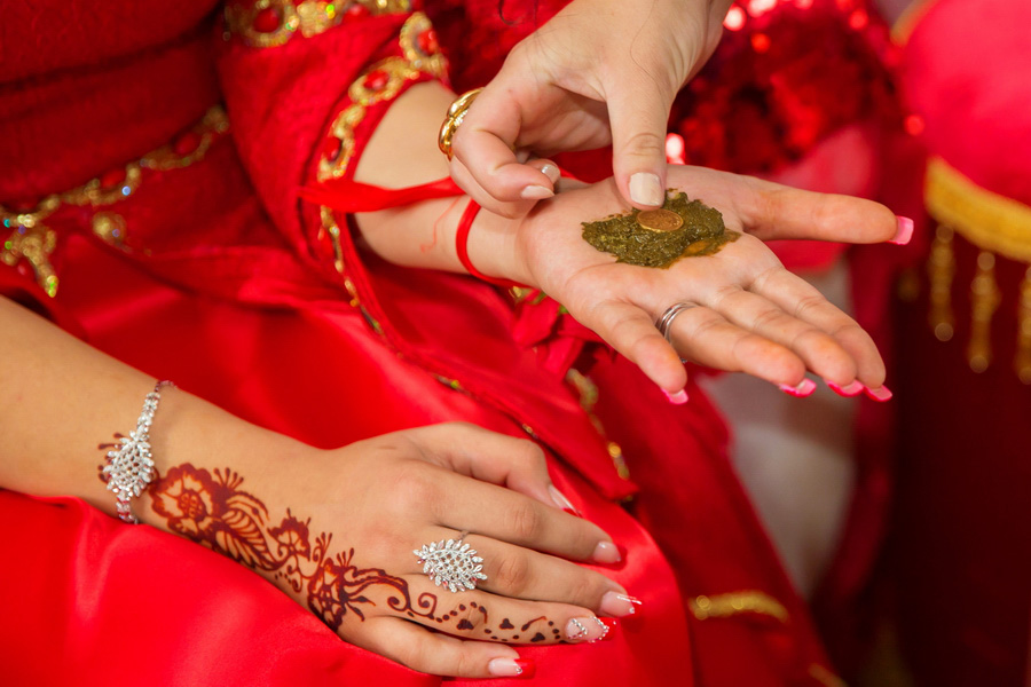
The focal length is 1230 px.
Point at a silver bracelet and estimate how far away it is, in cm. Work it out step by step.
Position in the image: (134, 458)
Edge pixels: (118, 515), (157, 383)
Size in the image = √((157 − 118)² + (515 − 383)²) = 138 px
Real size ≈ 5.9 cm
Distance = focal length × real size ÷ size in the image = 1230 × 5.9 ÷ 138 = 52.6 cm
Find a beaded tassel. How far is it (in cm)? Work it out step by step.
Position in the image: (983, 312)
Edge pixels: (977, 371), (986, 251)
Size in the image = √((986 − 977)² + (371 − 251)²) = 120 px
Real size ≈ 7.6 cm
Distance = focal length × real size ÷ size in the image = 1230 × 7.6 ÷ 120 = 77.9 cm
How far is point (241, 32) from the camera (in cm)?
62.6
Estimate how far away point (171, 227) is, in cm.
62.8
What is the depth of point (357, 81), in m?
0.618
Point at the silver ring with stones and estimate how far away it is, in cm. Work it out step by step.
Position in the image: (451, 563)
Edge pixels: (414, 549), (486, 578)
Size in the image = √((486 − 414)² + (578 − 549)²) = 78 px
Real size ≈ 3.1 cm
Distance = focal length × real size ÷ size in the image = 1230 × 3.1 ÷ 78 = 48.9 cm
